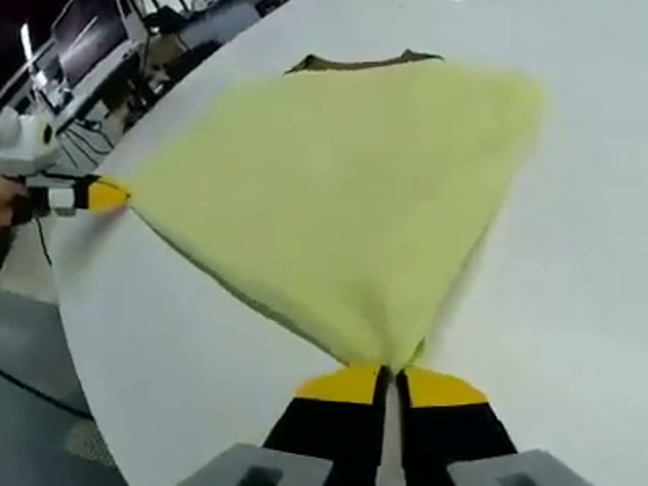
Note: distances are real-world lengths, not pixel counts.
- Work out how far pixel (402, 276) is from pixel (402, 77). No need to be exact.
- roughly 18 centimeters
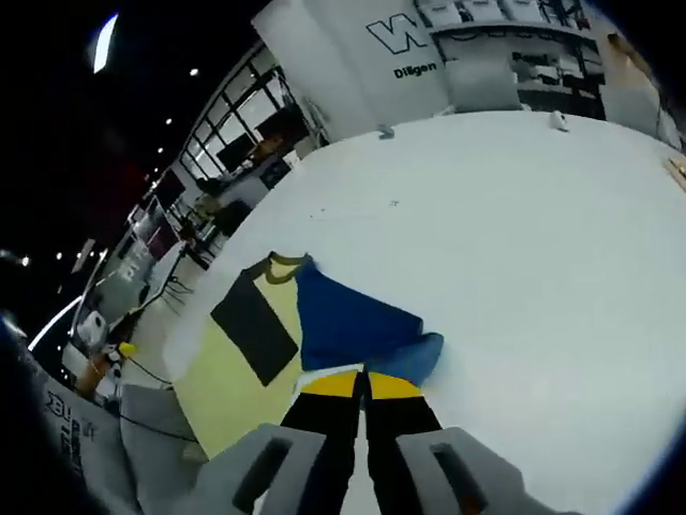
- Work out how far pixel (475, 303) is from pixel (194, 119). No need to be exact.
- roughly 600 centimeters
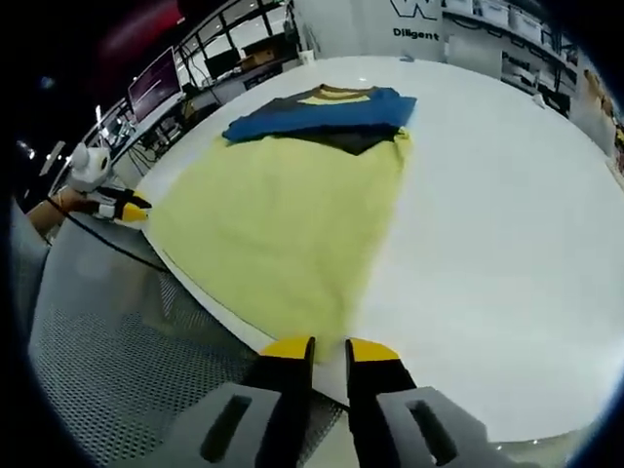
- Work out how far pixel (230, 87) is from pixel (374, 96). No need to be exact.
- roughly 228 centimeters
